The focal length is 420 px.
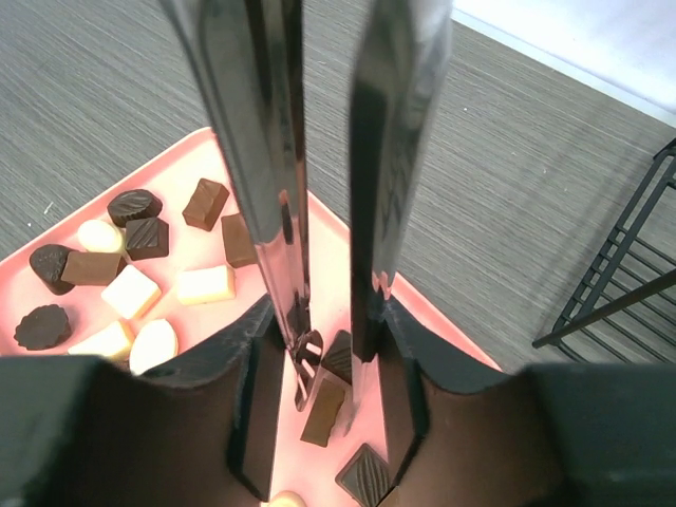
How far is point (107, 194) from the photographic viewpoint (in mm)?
301

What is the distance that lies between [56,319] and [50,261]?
44mm

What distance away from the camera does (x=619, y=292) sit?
28.0 centimetres

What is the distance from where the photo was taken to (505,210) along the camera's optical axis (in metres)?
0.309

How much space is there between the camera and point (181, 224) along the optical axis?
0.302 metres

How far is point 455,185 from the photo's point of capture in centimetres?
31.9

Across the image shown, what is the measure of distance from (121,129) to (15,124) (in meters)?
0.092

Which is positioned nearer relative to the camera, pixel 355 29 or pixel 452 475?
pixel 452 475

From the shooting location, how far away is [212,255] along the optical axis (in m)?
0.292

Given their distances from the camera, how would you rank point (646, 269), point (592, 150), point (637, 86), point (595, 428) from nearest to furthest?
1. point (595, 428)
2. point (646, 269)
3. point (592, 150)
4. point (637, 86)

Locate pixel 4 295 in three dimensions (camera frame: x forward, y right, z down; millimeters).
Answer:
(279, -228, 29)

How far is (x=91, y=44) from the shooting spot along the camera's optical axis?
38.1 centimetres

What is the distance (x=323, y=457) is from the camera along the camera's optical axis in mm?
239

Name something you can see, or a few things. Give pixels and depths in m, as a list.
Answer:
- mid-brown block [323, 412]: 0.240 m

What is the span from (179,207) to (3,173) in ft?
0.490

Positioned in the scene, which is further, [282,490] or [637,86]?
[637,86]

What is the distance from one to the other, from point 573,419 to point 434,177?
0.300 meters

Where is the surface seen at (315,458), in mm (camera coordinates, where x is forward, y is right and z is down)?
(239, -14, 120)
